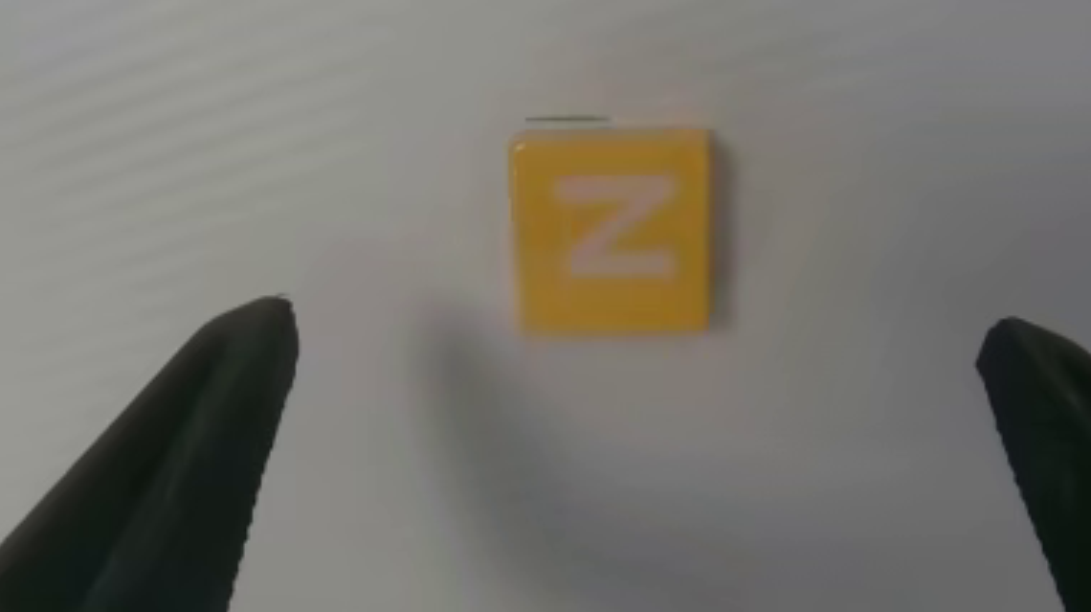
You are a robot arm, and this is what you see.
(1) I'm about to grab the block. How wide is it? [cm]
Solution: 2.9 centimeters
